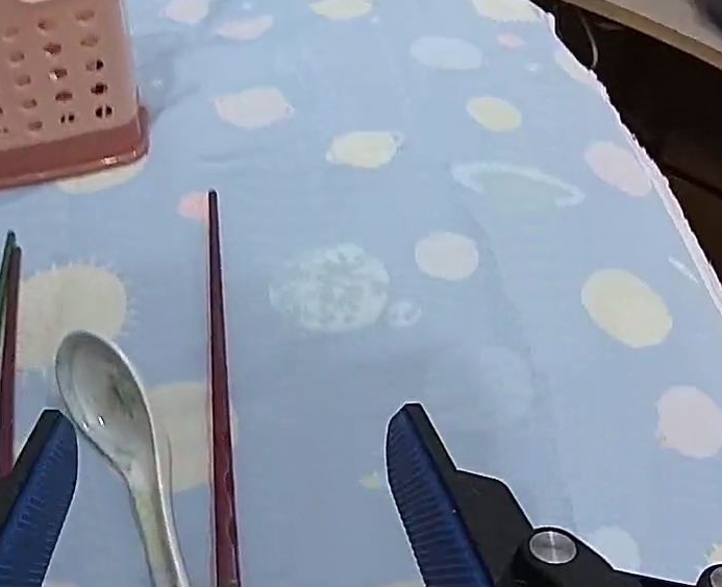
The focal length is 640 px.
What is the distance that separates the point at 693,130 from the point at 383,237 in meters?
0.562

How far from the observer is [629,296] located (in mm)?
291

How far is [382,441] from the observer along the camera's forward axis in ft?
0.768

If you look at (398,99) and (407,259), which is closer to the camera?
(407,259)

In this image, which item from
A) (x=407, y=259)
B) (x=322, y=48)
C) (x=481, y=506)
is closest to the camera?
(x=481, y=506)

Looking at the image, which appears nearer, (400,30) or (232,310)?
(232,310)

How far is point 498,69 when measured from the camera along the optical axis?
16.40 inches

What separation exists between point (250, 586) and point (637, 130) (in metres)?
0.715

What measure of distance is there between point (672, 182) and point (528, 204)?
0.525 metres

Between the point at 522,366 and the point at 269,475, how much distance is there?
11.0 centimetres

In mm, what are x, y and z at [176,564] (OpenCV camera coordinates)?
(-56, 88, 189)

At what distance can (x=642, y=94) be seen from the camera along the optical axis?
0.689 meters

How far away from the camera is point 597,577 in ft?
0.244

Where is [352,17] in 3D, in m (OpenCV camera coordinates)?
(0.000, -0.207, 0.459)

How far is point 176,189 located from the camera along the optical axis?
325mm

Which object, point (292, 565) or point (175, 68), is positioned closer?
point (292, 565)

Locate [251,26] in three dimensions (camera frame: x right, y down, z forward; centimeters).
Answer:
(-7.6, -19.7, 44.5)

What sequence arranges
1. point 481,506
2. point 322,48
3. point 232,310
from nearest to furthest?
point 481,506
point 232,310
point 322,48

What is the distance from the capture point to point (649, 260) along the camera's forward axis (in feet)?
1.025

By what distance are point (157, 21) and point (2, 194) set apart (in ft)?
0.692

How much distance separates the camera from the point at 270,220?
0.311 m

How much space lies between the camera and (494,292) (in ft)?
0.935
